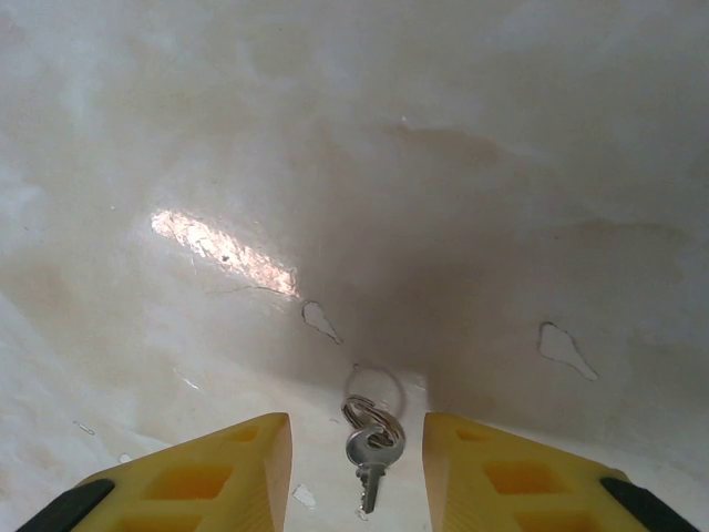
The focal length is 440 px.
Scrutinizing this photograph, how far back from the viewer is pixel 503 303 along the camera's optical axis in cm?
8.9

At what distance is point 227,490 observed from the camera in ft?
0.203

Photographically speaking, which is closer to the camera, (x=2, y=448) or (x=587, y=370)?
(x=587, y=370)

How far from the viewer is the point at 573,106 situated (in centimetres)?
7.5

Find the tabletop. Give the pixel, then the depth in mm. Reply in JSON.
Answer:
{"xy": [443, 166], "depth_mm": 83}

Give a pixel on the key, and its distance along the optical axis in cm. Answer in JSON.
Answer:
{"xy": [366, 457], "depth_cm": 10.9}

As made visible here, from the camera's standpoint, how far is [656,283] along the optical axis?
0.082m

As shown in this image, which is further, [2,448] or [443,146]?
[2,448]

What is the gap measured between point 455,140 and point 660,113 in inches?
1.33

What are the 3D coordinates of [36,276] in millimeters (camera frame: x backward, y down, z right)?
(-113, 2, -83)

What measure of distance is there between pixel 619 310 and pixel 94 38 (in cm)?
11.9

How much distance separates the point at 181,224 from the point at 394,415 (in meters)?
0.067

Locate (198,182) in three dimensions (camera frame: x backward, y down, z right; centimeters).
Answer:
(-9.4, -1.9, -3.4)

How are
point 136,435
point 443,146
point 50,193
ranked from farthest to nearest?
point 136,435 > point 50,193 > point 443,146

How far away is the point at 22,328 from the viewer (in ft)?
0.393

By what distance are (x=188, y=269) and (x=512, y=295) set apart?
7.3cm

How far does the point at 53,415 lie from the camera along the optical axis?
129mm

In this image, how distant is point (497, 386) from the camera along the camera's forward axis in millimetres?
96

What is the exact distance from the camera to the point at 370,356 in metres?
0.100
